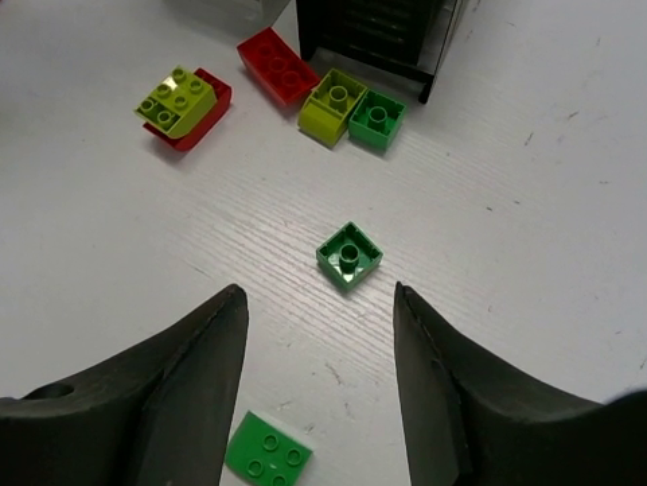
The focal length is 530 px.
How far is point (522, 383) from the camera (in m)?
0.083
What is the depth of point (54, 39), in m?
0.425
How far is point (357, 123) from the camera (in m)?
0.380
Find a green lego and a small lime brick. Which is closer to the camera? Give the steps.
Green lego: at (268, 459), depth ≈ 30.6 cm
Small lime brick: at (182, 100), depth ≈ 36.4 cm
Depths: 30.6 < 36.4
Answer: green lego
